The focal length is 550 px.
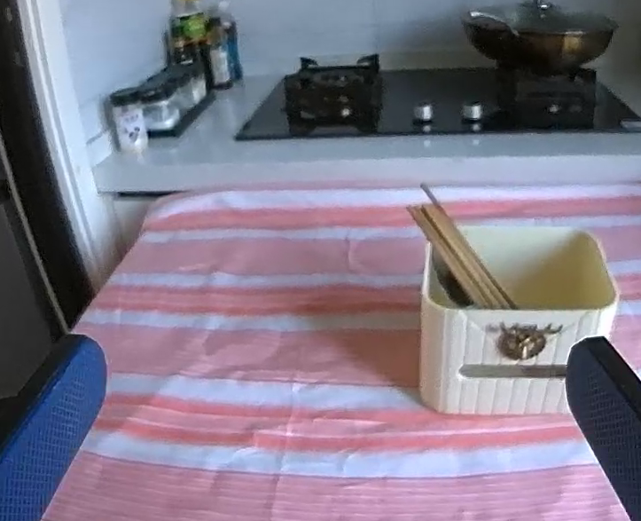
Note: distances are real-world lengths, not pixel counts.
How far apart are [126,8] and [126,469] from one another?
2.953 feet

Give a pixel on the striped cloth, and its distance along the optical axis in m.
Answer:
(302,493), 0.423 m

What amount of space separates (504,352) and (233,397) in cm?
25.7

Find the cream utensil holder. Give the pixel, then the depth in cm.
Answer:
(516, 333), 40.9 cm

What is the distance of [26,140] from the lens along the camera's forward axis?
828 mm

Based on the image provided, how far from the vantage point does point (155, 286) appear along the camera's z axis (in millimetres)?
689

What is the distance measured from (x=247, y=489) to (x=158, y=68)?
98.8cm

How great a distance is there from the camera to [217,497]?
424 mm

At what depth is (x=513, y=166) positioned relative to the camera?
0.788 metres

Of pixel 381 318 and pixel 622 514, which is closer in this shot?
pixel 622 514

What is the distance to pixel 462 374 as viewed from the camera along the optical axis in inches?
17.69

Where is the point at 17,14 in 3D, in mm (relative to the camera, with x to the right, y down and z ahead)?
(-484, -368, 703)

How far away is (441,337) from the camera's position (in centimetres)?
43.1

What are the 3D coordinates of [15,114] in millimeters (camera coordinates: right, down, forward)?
(-521, -230, 804)

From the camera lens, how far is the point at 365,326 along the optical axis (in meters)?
0.592

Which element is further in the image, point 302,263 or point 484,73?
point 484,73

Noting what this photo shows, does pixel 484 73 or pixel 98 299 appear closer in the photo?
pixel 98 299

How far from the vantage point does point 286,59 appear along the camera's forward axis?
132.7 centimetres

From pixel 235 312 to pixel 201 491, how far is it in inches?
9.60
